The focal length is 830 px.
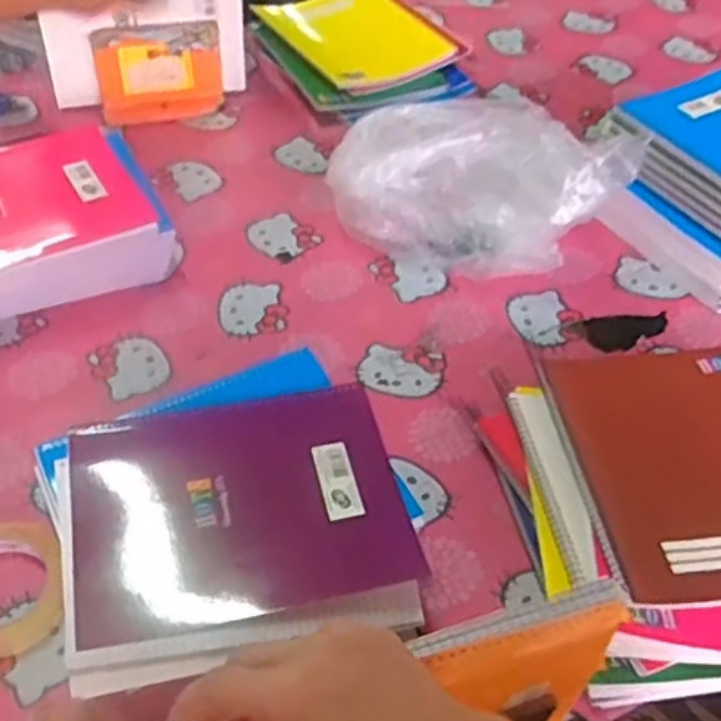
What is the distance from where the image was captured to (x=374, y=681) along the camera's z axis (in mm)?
349

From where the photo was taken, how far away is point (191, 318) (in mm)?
865

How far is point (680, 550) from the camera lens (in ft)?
2.153

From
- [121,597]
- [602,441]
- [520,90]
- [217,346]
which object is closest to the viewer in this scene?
[121,597]

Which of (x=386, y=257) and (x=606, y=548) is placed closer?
(x=606, y=548)

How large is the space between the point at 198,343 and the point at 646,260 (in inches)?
20.33

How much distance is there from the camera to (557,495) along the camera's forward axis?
0.689 m

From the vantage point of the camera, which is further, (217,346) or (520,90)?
(520,90)

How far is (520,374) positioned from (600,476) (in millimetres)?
138

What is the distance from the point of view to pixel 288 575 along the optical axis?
609 millimetres

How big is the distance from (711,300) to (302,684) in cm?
73.4

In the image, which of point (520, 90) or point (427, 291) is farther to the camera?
point (520, 90)

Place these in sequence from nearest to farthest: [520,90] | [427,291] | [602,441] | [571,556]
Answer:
[571,556], [602,441], [427,291], [520,90]

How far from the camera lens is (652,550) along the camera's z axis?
65.1 cm

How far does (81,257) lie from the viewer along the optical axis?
81.6 centimetres

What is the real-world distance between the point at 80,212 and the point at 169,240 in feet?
0.313

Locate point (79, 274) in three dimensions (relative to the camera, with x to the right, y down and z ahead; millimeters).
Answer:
(-283, -86, 822)

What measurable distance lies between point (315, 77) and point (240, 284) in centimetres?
43.3

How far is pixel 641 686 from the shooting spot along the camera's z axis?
60.7 centimetres

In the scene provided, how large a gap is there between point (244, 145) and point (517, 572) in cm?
68.9

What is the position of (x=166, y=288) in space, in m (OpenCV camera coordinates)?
(-0.212, -0.077, 0.895)

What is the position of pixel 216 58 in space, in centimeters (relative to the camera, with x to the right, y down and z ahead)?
(-19.4, -40.2, 112.1)

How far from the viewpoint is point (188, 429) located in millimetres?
687
